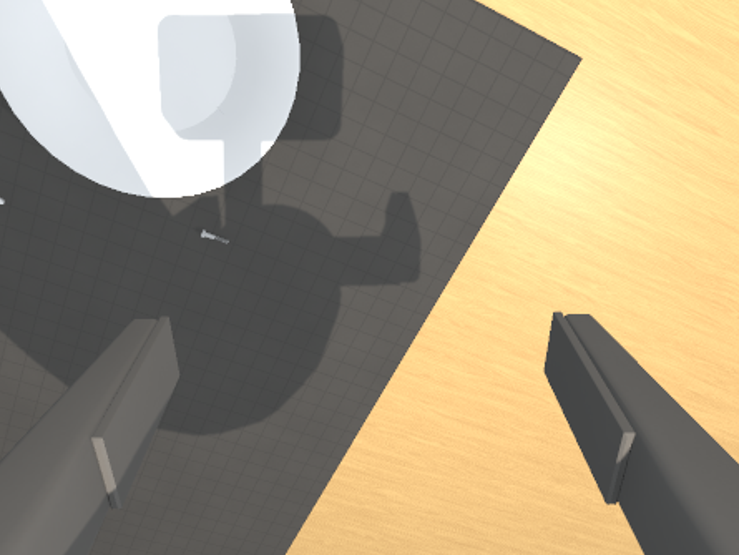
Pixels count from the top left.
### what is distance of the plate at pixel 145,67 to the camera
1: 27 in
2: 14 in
2

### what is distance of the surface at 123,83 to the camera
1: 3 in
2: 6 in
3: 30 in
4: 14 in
4

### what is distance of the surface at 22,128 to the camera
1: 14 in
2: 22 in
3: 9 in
1

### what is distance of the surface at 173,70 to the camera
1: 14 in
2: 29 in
1

